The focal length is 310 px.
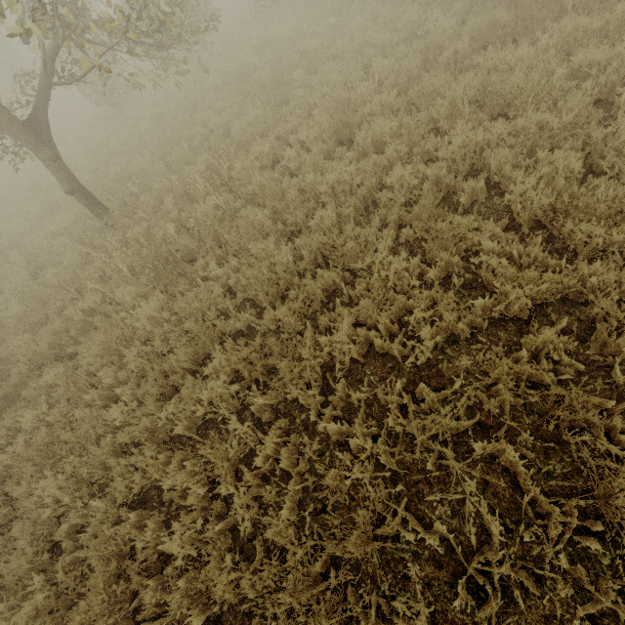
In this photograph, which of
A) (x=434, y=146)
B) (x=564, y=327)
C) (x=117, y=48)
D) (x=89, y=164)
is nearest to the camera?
(x=564, y=327)

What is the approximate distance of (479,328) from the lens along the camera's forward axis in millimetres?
3602

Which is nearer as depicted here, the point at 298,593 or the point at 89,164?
the point at 298,593

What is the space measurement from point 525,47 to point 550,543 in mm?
7176

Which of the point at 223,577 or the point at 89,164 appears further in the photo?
the point at 89,164

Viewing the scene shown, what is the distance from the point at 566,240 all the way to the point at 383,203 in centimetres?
233

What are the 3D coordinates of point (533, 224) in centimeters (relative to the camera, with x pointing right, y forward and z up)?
(282, 398, 113)

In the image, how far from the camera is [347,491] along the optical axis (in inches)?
122

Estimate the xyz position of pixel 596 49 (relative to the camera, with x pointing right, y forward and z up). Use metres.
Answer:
(4.42, 4.87, 4.10)

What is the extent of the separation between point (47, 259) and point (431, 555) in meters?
9.97

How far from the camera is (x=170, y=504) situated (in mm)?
3871

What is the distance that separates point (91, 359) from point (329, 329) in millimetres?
4044

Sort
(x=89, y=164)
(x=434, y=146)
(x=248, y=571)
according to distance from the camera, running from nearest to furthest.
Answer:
(x=248, y=571) → (x=434, y=146) → (x=89, y=164)

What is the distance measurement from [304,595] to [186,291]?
4.87 meters

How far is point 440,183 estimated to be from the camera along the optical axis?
4.89 m

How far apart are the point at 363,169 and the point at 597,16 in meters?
4.68

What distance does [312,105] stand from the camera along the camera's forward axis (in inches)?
298

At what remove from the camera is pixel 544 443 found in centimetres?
285

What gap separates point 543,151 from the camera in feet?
13.9

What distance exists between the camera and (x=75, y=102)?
19.2 meters

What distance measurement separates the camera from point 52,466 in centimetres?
452

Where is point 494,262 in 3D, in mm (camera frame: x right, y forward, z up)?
(2069, 3551, 571)
